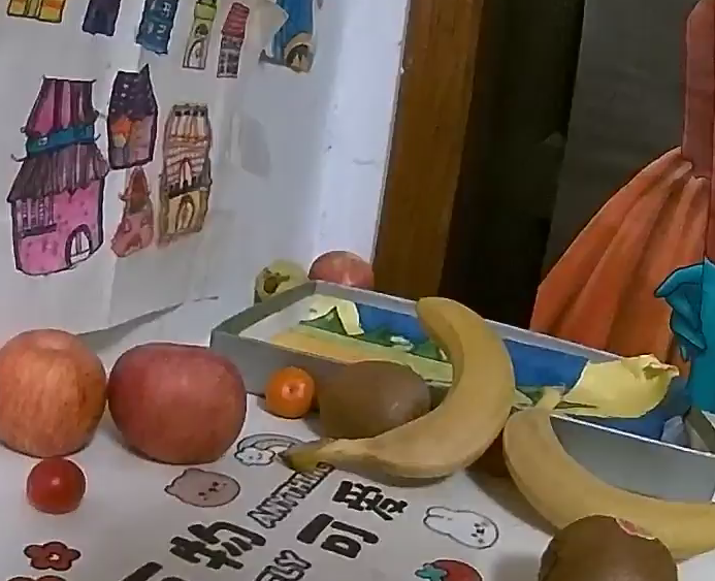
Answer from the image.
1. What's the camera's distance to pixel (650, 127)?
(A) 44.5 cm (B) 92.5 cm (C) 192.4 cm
B
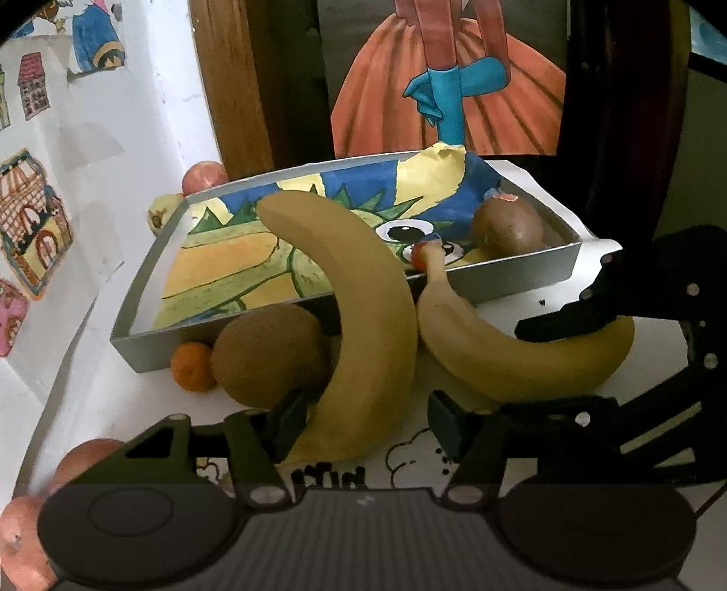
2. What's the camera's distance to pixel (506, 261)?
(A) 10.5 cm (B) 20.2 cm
B
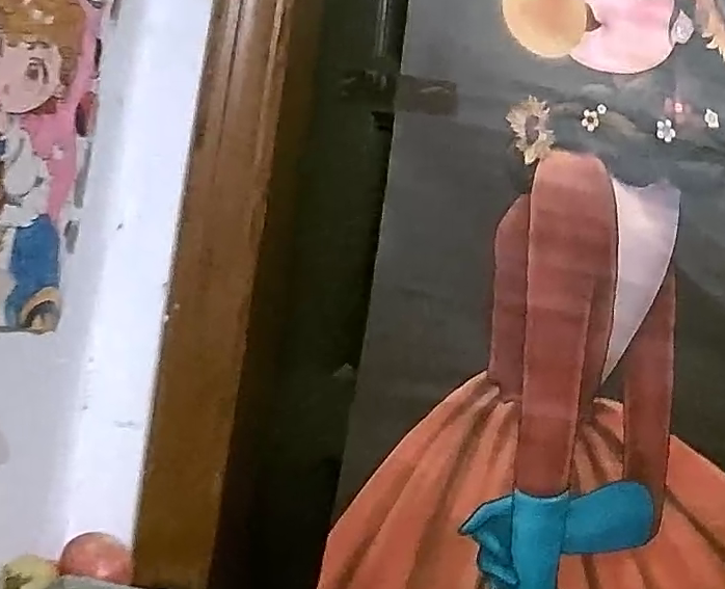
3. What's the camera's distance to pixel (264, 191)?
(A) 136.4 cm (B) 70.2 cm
B
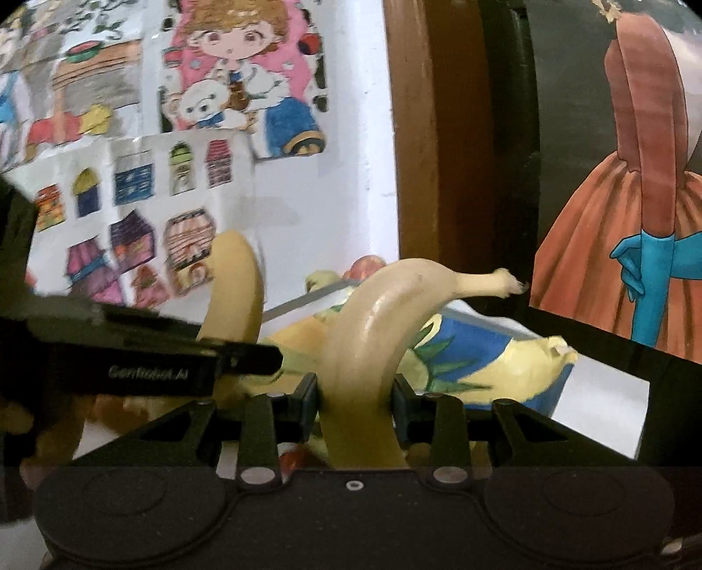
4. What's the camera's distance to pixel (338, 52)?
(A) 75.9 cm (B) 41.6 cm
B
